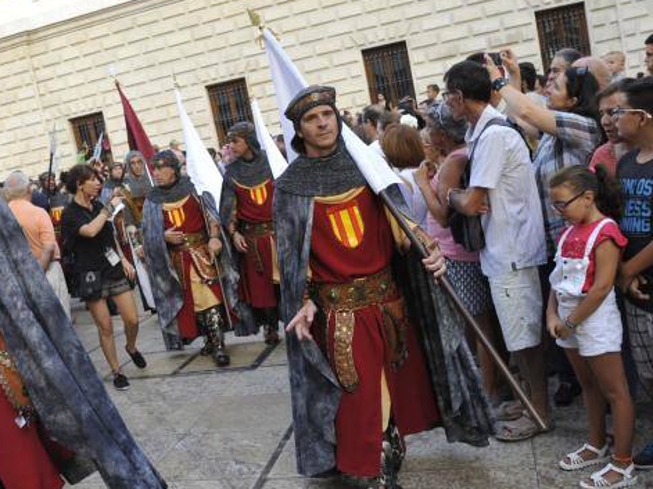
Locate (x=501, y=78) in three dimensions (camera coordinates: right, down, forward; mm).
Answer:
(958, -920, 4130)

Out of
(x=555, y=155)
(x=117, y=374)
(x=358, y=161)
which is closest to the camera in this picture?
(x=358, y=161)

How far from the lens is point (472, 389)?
3504 millimetres

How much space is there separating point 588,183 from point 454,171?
0.92 metres

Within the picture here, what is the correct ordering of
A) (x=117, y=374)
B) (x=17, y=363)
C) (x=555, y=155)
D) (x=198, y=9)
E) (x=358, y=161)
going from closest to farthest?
(x=17, y=363) < (x=358, y=161) < (x=555, y=155) < (x=117, y=374) < (x=198, y=9)

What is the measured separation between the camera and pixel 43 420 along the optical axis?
278cm

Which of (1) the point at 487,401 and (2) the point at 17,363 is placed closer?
(2) the point at 17,363

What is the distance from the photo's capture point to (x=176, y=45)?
17423 millimetres

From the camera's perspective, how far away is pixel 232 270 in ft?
20.8

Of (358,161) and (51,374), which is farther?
(358,161)

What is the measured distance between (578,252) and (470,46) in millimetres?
13761

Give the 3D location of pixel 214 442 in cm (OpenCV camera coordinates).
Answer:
(-72, 127, 450)

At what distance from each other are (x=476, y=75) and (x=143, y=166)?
484 centimetres

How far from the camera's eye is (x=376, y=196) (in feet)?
11.0

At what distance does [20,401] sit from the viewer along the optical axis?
9.25ft

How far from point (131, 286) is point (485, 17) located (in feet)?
39.9

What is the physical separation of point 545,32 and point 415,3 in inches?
113

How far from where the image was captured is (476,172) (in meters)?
3.74

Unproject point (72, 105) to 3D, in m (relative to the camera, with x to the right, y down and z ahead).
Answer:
(-6.63, -3.62, 18.28)

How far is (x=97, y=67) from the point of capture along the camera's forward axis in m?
17.9

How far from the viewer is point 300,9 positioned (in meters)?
16.7

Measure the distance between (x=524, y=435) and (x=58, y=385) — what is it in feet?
8.00

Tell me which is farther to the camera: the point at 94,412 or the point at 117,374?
the point at 117,374
